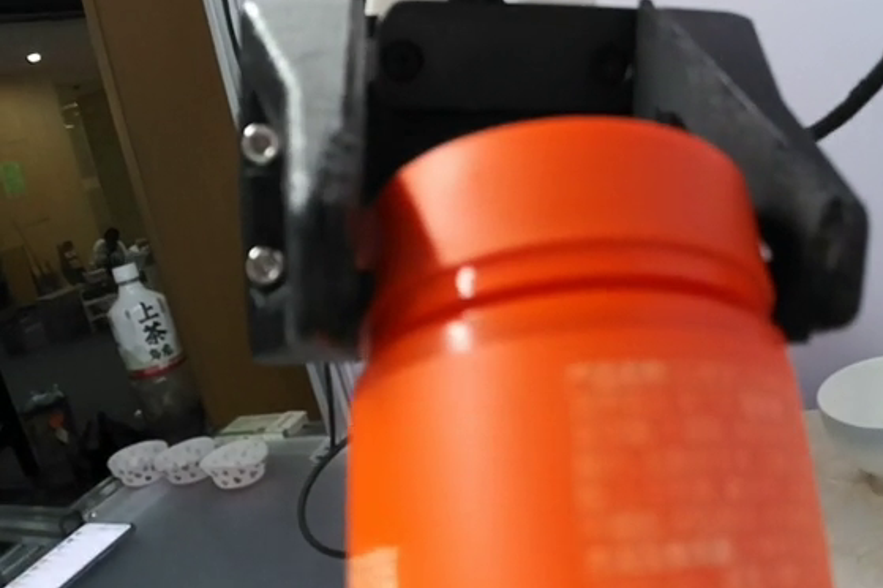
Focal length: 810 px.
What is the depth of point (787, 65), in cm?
65.0
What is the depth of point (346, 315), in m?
0.08
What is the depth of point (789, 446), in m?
0.07
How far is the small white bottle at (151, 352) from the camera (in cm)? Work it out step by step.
Actual size ≈ 7.2 cm
Opposite edges: (124, 362), (179, 343)
Size in the image = √((179 - 124)² + (362 - 343)²) = 58 px
Distance from the camera = focal length · actual size / size in the image = 810 · 7.2 / 58 = 100.6 cm
